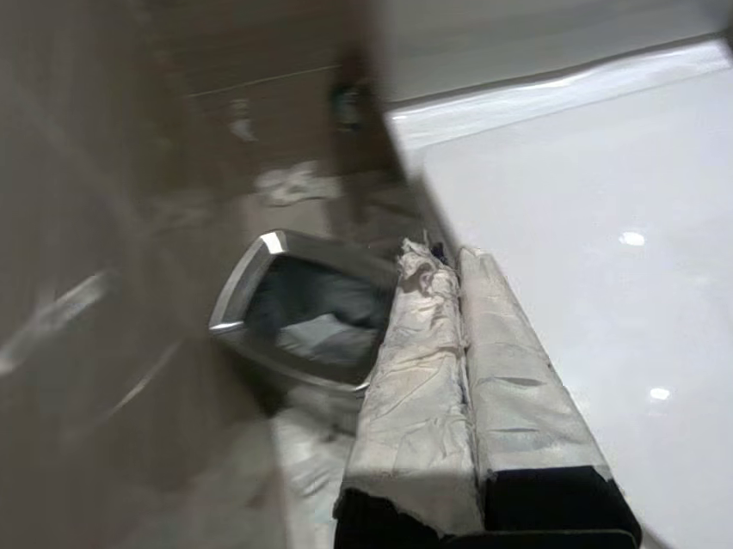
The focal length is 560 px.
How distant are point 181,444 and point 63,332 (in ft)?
0.671

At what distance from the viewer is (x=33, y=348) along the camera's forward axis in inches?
14.29

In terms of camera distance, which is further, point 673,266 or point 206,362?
point 206,362

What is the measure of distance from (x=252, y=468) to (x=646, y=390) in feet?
1.713

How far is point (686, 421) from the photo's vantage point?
0.430 m

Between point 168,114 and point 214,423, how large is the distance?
42.4 centimetres

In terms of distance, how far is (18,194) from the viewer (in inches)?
15.28

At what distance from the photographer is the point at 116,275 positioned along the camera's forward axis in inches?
20.21

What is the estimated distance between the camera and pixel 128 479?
0.441 m

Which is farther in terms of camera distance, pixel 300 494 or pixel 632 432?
pixel 300 494

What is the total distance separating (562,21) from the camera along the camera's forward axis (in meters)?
0.537

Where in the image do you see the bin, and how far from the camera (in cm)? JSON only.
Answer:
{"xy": [302, 316], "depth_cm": 85.3}

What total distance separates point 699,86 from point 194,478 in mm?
656

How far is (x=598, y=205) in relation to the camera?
0.520 m

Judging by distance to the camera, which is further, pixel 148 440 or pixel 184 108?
pixel 184 108

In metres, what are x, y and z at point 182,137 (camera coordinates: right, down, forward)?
(-0.265, -0.198, 0.838)

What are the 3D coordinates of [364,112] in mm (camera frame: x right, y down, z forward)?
(0, -285, 1002)

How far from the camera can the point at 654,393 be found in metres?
0.443
